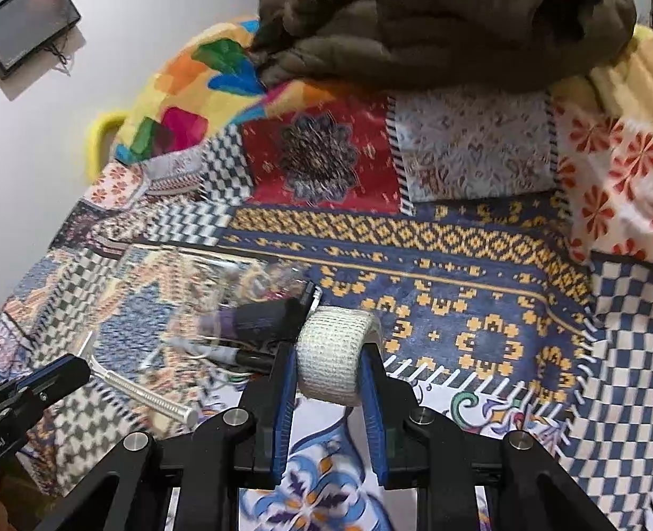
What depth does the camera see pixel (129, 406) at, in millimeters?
about 230 mm
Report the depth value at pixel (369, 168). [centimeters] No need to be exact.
about 33 cm
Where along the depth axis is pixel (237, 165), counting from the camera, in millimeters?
about 419 mm
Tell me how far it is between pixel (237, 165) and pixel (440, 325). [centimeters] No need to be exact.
about 34 cm
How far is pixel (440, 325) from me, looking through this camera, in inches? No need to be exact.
about 8 in
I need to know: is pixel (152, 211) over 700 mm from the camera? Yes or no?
no
